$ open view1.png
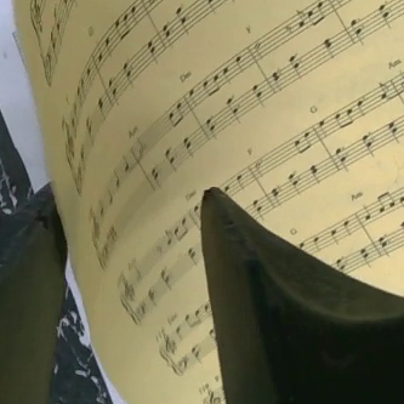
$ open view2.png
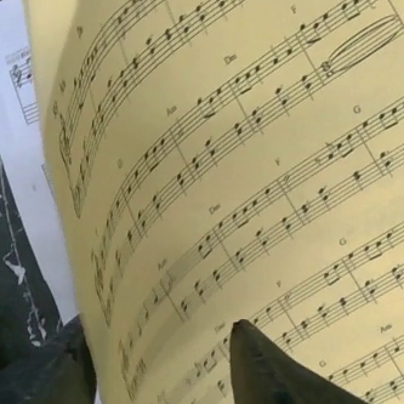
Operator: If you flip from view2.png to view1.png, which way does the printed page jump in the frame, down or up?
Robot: up
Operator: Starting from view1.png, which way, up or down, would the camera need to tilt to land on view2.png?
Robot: up
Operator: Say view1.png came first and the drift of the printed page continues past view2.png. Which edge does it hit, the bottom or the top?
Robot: the bottom
